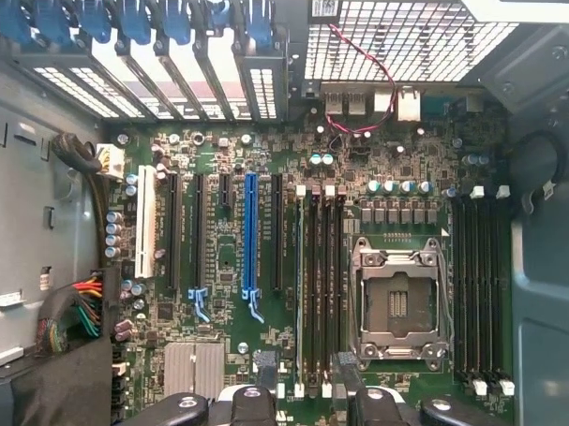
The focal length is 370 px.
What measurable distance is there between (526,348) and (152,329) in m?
0.288

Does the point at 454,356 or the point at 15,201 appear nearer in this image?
the point at 15,201

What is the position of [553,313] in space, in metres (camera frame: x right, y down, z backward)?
(0.184, 0.069, -0.246)

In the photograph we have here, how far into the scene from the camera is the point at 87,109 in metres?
0.272

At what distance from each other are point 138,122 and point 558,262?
12.95 inches

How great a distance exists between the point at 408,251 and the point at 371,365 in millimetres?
95

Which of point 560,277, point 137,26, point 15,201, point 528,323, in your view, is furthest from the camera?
point 528,323

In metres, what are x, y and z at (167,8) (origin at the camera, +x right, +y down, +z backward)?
(-0.057, -0.099, -0.180)

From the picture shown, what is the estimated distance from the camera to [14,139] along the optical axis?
0.683 feet

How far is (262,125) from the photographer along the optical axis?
0.995 feet

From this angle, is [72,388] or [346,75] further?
[346,75]

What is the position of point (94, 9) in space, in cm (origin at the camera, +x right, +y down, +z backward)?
(-9.2, -9.9, -18.0)

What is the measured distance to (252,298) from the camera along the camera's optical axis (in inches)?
10.88

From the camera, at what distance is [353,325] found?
0.286m

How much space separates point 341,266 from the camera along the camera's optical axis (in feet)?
0.954

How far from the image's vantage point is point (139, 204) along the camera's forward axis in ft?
0.929

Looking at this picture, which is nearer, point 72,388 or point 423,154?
point 72,388

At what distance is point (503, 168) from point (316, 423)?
254mm

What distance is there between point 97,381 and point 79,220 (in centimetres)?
11.4

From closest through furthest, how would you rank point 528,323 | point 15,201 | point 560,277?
point 15,201
point 560,277
point 528,323

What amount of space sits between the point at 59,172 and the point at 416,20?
23.9 centimetres

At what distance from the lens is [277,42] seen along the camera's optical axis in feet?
0.631

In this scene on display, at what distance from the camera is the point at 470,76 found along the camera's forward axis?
0.256 metres
